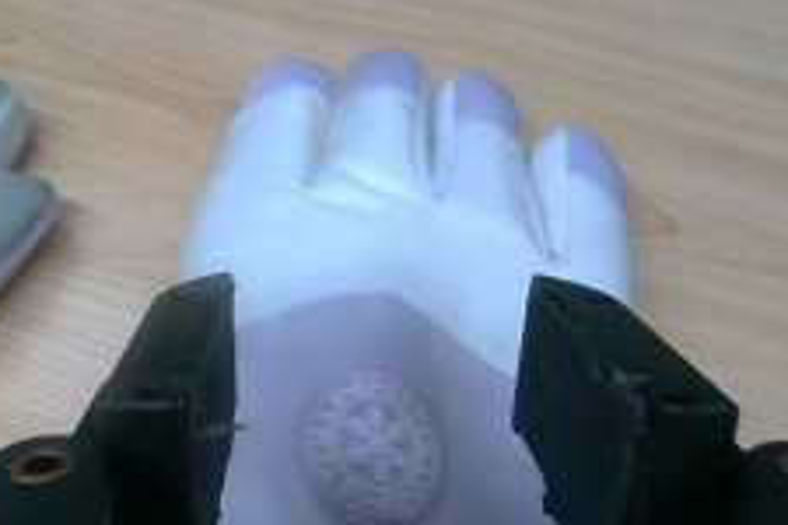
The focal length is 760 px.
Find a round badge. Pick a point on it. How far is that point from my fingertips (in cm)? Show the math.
Where the fingertips would meet: pixel (363, 348), depth ≈ 11.2 cm
Round badge: pixel (372, 453), depth ≈ 12.2 cm
Forward = object depth - fingertip depth = 12.2 - 11.2 = 1.0 cm
Right of the fingertips ≈ 0.2 cm
Down from the fingertips ≈ 1.7 cm
Distance = sqrt(forward^2 + right^2 + down^2) = sqrt(1.0^2 + 0.2^2 + 1.7^2) = 2.0 cm
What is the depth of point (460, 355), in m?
0.14
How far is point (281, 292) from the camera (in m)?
0.15
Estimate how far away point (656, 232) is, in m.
0.22
